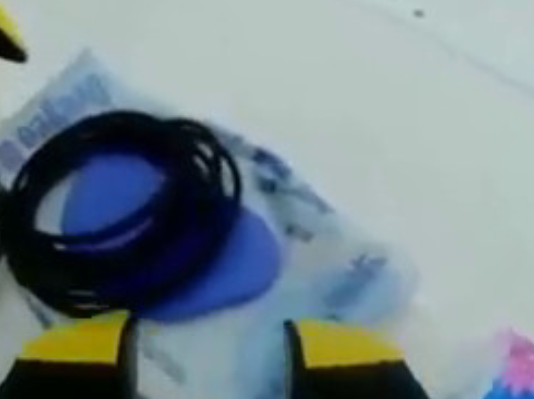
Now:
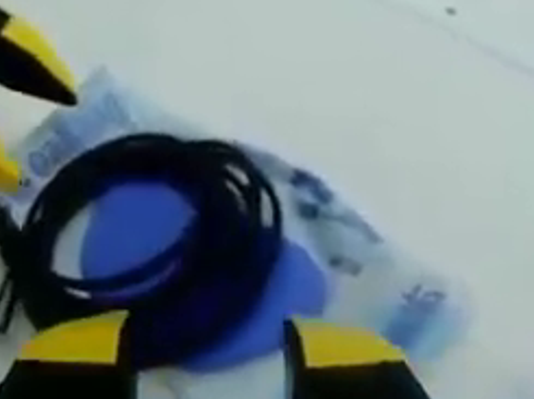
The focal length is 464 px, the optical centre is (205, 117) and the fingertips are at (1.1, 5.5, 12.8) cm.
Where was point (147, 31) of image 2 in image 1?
[131, 21]
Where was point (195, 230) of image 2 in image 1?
[164, 196]
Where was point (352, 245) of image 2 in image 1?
[305, 215]
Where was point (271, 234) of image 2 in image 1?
[231, 202]
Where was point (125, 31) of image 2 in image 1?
[111, 21]
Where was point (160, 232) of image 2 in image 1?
[133, 196]
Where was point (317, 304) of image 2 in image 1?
[272, 268]
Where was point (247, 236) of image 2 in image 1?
[210, 203]
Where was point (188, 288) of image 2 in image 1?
[157, 247]
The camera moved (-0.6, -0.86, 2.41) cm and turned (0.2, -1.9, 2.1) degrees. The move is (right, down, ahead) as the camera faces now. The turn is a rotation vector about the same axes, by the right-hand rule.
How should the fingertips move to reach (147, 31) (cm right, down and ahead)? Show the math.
In image 1: (131, 21)
Lens distortion: small
Without the rotation = (131, 21) rotated by (-0.2, 1.9, -2.1) degrees = (143, 26)
Shift in y = 26 - 31 = -5 px, too small to triangulate
Depth: about 32.5 cm
Right of the camera: about -4.2 cm
Down from the camera: about -6.2 cm
From the fingertips = (right, down, depth) - fingertips = (-4.2, -6.2, 32.5) - (1.1, 5.5, 12.8) = (-5.3, -11.7, 19.7) cm
If I closed now, would that point be between the fingertips? no
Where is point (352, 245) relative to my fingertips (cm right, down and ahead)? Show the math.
In image 1: (305, 215)
Lens distortion: too large to triangulate
Depth: about 17.7 cm
Right of the camera: about 5.9 cm
Down from the camera: about 5.2 cm
From the fingertips = (right, down, depth) - fingertips = (5.9, 5.2, 17.7) - (1.1, 5.5, 12.8) = (4.8, -0.3, 4.9) cm
If I closed now, would that point be between the fingertips? no
